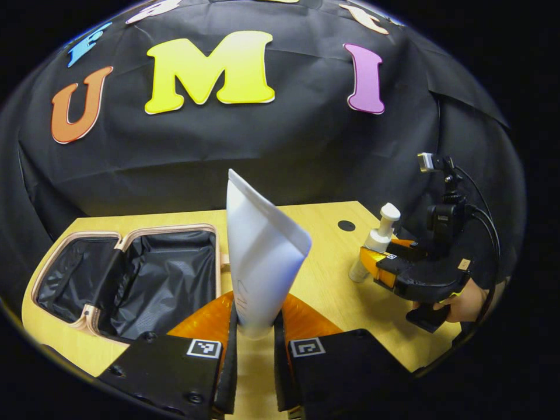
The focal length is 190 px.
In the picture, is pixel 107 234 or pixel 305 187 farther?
pixel 305 187

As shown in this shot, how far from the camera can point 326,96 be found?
411 millimetres

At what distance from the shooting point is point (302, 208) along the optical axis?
57.4 cm

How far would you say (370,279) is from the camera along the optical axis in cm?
34.3

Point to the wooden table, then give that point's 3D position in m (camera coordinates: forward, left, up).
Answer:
(323, 286), at (0.326, -0.088, -0.168)

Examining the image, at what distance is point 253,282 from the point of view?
7.5cm

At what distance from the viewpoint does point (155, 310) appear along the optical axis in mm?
217

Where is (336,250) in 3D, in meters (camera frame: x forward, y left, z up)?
(0.418, -0.137, -0.108)

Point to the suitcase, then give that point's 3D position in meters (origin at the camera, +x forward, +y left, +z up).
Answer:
(130,280), at (0.245, 0.282, -0.158)

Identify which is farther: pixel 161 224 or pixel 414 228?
pixel 414 228

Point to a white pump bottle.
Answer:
(374, 247)

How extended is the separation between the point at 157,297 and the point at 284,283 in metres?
0.312

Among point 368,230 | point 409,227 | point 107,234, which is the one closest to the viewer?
point 107,234

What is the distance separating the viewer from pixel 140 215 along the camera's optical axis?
0.463 metres

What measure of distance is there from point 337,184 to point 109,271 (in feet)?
2.133

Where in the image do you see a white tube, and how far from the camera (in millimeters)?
[261,256], 72 millimeters

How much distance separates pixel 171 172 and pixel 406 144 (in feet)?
2.646

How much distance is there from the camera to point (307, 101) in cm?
41.2

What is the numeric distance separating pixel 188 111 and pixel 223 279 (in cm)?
45.3

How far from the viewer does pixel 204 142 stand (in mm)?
411

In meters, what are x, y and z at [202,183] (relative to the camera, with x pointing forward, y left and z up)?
(0.469, 0.210, 0.084)
